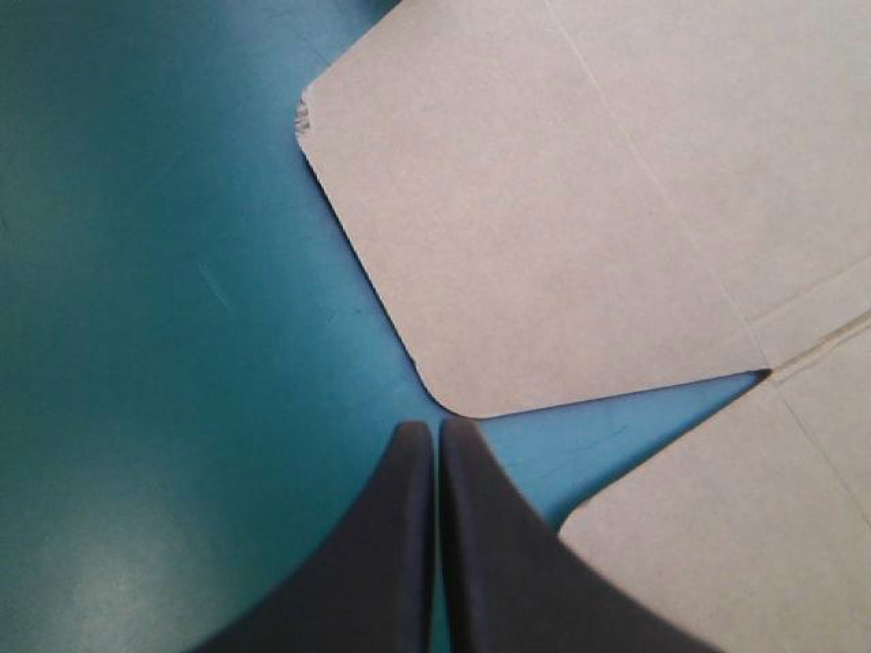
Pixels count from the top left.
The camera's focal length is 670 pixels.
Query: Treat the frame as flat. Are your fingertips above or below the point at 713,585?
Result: above
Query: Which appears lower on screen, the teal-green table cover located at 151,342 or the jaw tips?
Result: the jaw tips
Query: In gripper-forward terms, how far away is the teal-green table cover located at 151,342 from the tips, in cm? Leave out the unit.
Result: 9.4
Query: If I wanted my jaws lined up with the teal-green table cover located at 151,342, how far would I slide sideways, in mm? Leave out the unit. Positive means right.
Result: -88
